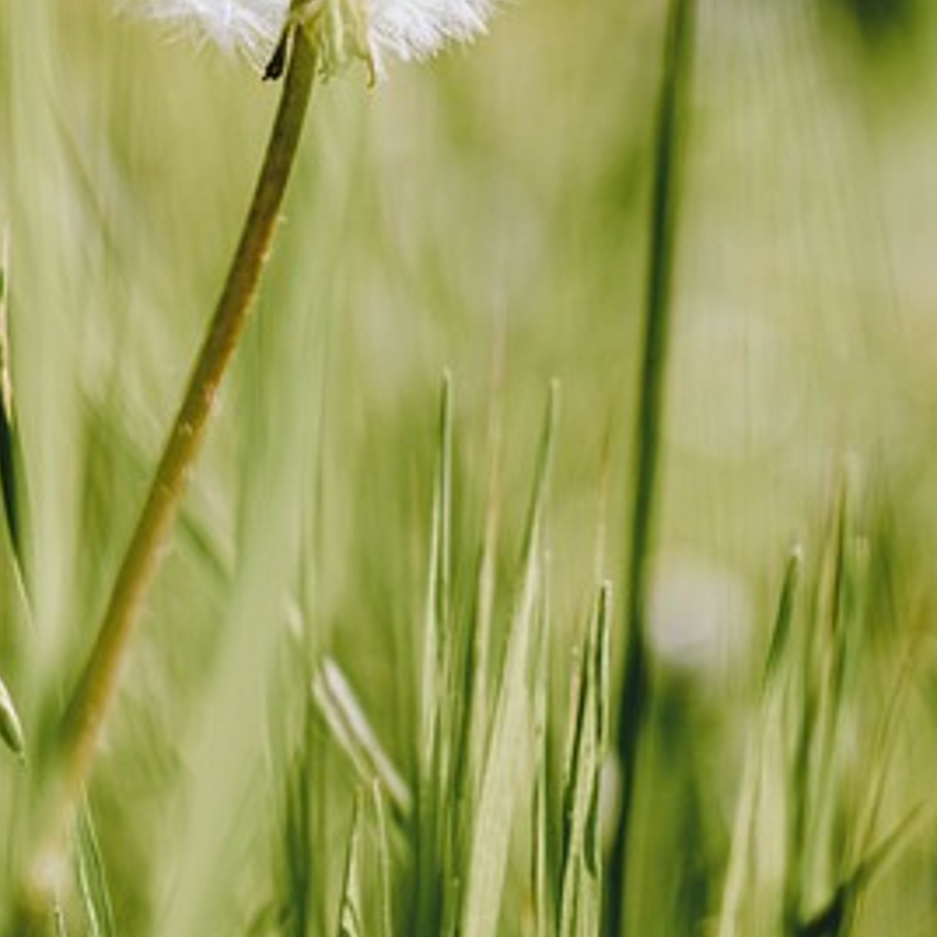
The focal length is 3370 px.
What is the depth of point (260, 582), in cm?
24.7
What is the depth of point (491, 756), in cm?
29.1
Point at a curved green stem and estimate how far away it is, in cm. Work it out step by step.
Position in the image: (187, 435)
Endpoints: (61, 812), (312, 43)
Apparent size = sqrt((312 - 61)^2 + (812 - 43)^2) = 809 px
Physical size ≈ 6.4 cm
Distance from the camera = focal length * physical size / apparent size = 3370 * 6.4 / 809 = 26.7 cm
